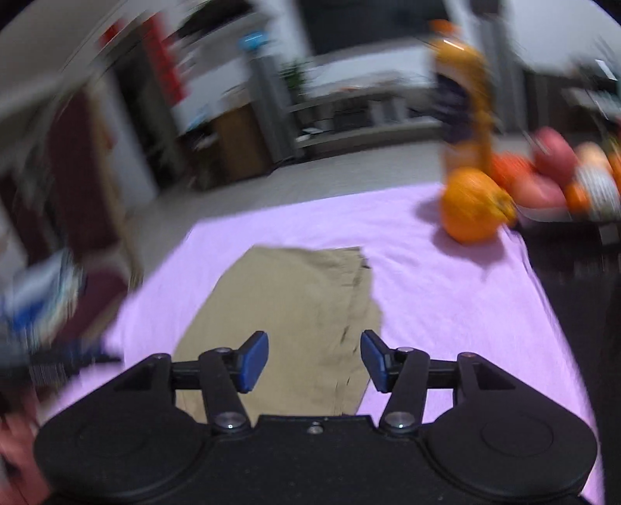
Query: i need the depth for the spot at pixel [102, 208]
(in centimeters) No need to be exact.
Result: About 51 centimeters.
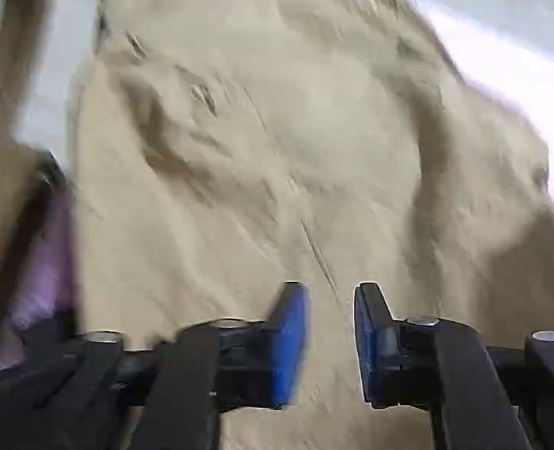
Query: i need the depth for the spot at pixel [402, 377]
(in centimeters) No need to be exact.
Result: About 10 centimeters.
